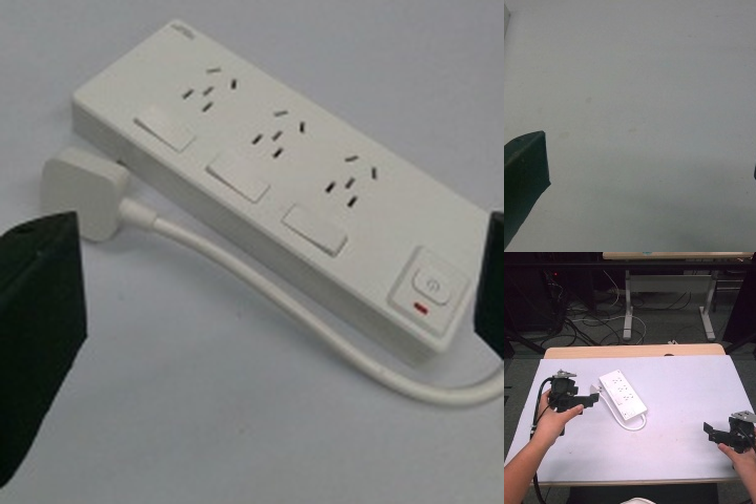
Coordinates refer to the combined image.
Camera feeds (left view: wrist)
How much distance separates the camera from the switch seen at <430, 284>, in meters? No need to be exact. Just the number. 0.24
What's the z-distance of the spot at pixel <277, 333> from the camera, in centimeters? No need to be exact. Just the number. 25
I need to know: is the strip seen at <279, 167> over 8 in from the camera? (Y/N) Y
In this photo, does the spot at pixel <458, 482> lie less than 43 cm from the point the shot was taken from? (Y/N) Y
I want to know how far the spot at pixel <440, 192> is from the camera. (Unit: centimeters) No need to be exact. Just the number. 27
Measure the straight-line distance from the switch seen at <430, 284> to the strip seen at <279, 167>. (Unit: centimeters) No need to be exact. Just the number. 9
